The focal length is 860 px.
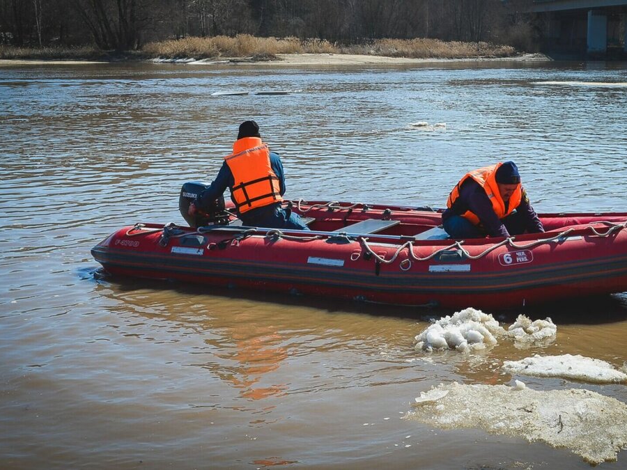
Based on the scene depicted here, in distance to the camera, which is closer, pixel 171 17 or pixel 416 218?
pixel 416 218

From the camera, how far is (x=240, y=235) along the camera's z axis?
24.4 ft

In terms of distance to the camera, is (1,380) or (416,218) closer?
(1,380)

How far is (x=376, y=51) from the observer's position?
2240 inches

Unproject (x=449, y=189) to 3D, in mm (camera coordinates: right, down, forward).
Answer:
(1830, -621, 11528)

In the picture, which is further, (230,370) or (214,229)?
(214,229)

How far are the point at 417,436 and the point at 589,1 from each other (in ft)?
200

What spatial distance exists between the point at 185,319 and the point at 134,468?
7.92ft

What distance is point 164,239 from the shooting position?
7.69 m

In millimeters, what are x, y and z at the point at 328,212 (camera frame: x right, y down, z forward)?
(149, -227, 8486)

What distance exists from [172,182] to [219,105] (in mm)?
11645

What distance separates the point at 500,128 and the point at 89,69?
1225 inches

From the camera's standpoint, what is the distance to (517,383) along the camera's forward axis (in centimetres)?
503

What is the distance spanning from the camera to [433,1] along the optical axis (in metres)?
72.6

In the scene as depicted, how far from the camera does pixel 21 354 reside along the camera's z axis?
5.95m

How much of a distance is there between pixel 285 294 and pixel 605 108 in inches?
678

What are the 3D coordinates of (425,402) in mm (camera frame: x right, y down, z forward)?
(643, 965, 4911)

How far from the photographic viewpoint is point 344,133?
17.8m

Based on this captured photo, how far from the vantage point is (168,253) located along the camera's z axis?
24.9ft

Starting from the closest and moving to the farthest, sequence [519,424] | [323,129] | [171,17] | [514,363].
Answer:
[519,424] < [514,363] < [323,129] < [171,17]

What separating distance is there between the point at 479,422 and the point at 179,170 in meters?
9.31

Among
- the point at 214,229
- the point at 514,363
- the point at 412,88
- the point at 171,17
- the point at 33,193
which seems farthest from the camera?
the point at 171,17

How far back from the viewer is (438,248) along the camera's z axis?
22.0 feet
